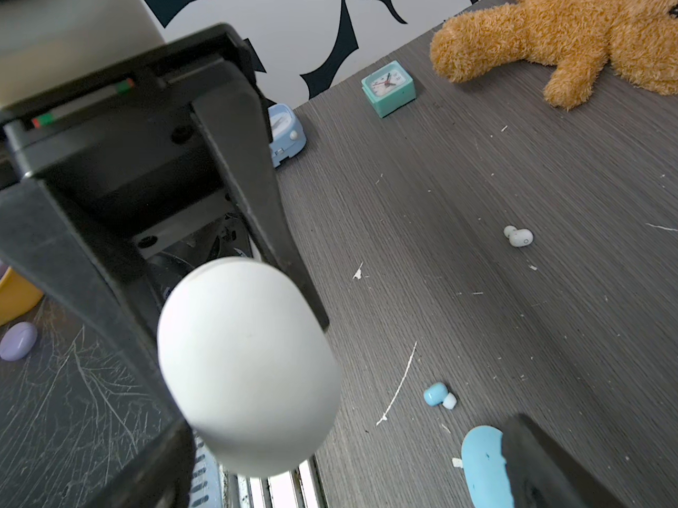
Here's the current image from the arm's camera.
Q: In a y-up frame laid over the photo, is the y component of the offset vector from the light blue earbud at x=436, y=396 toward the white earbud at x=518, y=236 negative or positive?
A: positive
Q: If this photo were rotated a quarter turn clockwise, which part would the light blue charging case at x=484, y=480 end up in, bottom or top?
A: bottom
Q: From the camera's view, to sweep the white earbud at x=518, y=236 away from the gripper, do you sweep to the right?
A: yes
